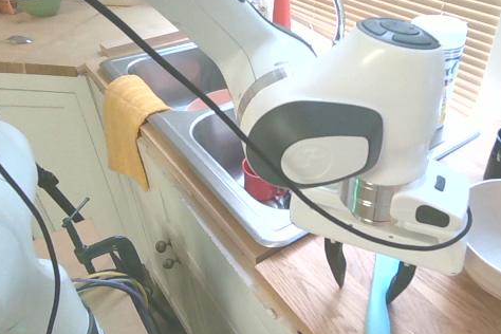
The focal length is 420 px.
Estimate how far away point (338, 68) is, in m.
0.316
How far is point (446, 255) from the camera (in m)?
0.425
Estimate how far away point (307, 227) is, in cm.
49.2
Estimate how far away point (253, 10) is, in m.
0.380
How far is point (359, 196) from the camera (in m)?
0.395
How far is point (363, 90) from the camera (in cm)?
31.7
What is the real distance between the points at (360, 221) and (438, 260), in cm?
8.8
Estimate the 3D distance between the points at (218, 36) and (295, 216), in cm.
22.1
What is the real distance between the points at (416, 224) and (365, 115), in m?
0.146
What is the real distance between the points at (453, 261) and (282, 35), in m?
0.282
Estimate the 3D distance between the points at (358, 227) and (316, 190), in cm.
6.2
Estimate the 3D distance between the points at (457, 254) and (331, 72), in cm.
22.9
